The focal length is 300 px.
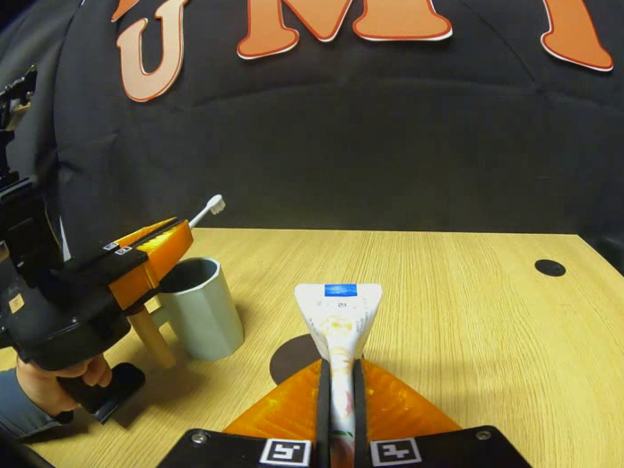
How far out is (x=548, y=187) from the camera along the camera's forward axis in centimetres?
35.1

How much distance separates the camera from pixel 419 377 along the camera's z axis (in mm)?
207

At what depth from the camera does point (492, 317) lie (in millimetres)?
254

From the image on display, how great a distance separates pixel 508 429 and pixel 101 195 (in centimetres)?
108.7

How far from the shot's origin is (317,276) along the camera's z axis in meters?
0.40

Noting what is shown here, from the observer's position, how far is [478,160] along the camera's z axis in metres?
0.38

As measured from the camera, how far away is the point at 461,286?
0.32 metres

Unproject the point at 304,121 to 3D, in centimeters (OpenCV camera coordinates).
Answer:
(-1.6, -21.4, 45.1)

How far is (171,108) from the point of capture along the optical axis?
51.9 cm

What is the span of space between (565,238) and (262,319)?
0.52 metres

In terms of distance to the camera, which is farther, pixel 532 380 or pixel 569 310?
pixel 569 310

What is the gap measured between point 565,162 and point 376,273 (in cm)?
37.9

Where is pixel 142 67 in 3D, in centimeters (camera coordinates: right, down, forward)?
(-42.1, -45.2, 48.4)

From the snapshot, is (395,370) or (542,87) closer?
(395,370)

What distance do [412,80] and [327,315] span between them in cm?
39.6

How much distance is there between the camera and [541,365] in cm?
17.4

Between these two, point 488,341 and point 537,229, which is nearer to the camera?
point 488,341

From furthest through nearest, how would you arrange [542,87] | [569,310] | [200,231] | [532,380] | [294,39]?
[200,231] > [294,39] > [542,87] > [569,310] > [532,380]

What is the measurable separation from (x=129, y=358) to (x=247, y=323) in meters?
0.16

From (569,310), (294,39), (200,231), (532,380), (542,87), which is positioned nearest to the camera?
(532,380)

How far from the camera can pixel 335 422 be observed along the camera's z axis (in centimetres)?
8.8

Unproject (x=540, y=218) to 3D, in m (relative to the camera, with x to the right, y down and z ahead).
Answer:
(0.394, -0.035, 0.386)

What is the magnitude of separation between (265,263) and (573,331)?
44.0 cm
